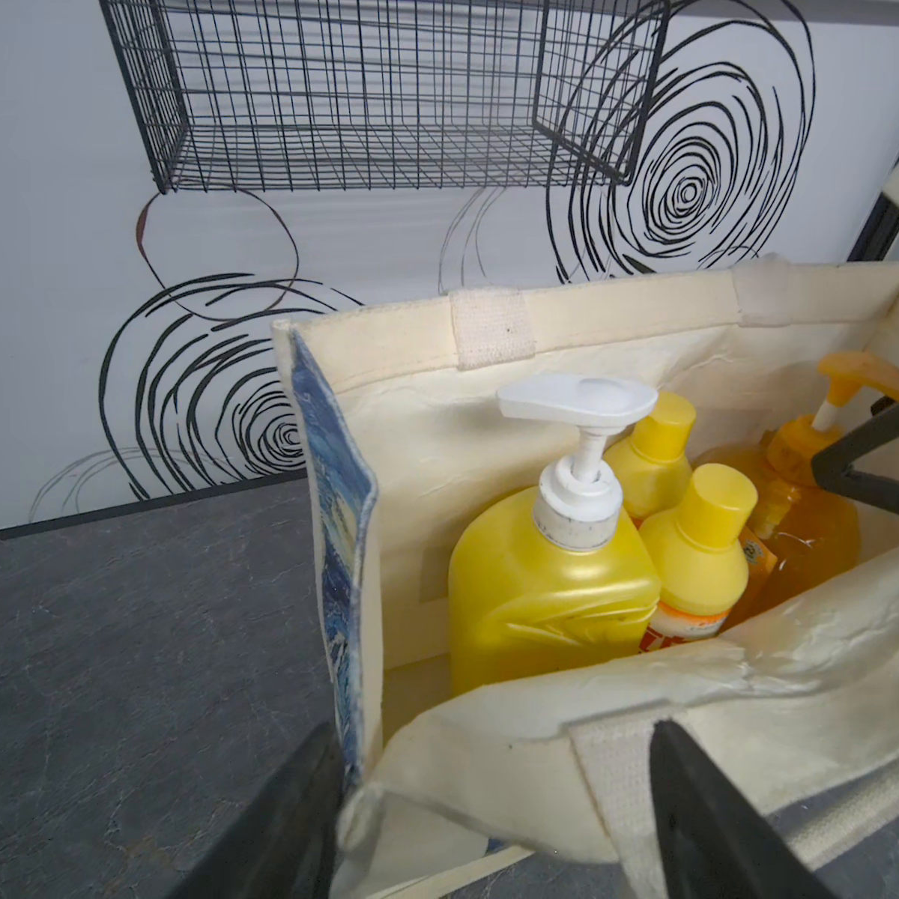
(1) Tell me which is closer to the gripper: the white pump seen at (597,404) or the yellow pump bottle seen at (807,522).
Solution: the white pump
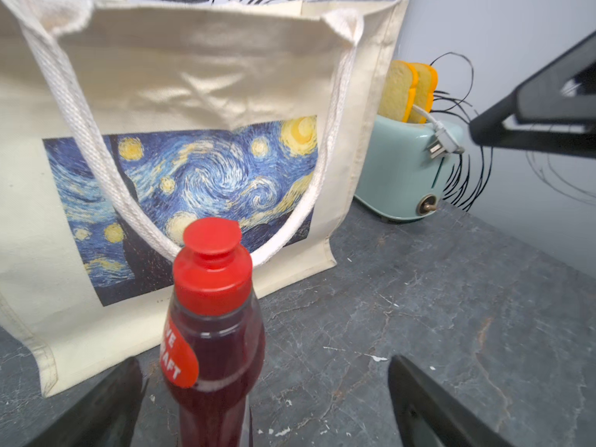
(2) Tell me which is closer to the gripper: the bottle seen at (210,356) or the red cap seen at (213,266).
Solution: the bottle
